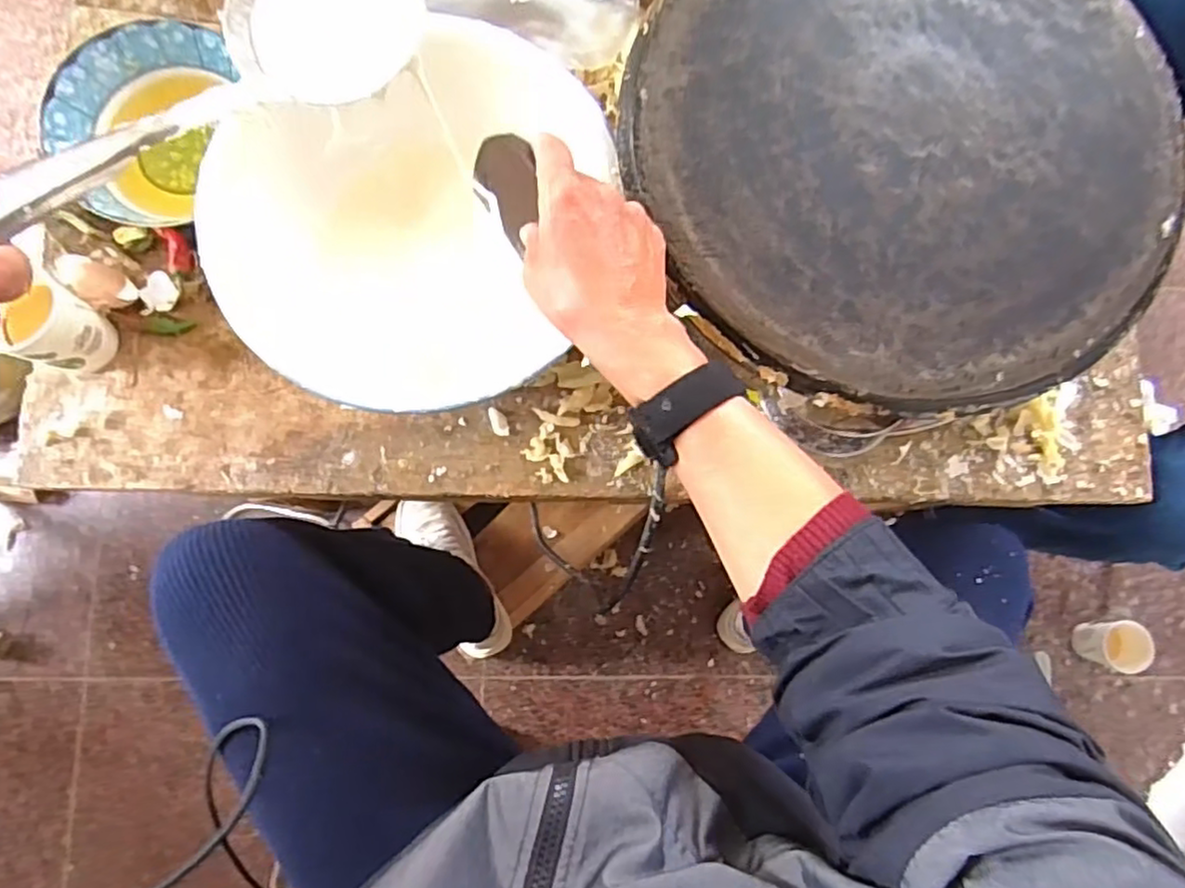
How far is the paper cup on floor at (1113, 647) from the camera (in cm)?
100.9
